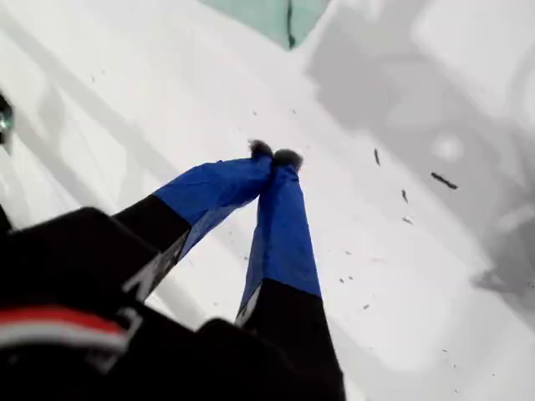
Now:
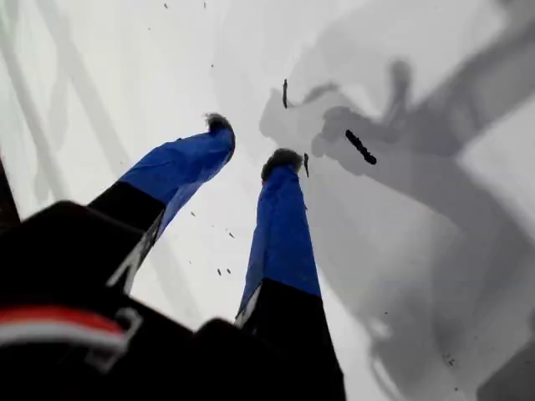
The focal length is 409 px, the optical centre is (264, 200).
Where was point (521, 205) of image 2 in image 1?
out of view
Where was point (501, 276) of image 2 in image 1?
out of view
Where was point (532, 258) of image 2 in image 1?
out of view
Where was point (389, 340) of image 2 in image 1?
[506, 282]
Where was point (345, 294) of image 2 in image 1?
[465, 258]
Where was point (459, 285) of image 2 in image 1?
out of view
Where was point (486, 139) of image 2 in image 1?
out of view
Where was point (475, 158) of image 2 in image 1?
out of view
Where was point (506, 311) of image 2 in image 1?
out of view
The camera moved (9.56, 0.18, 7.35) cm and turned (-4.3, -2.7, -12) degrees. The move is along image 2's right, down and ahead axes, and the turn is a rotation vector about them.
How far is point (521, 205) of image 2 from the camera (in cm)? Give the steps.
Same point in image 1: out of view, so can't triangulate
Depth by eye ≈ 12.4 cm
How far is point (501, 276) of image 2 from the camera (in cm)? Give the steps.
Same point in image 1: out of view, so can't triangulate
Depth by eye ≈ 13.5 cm
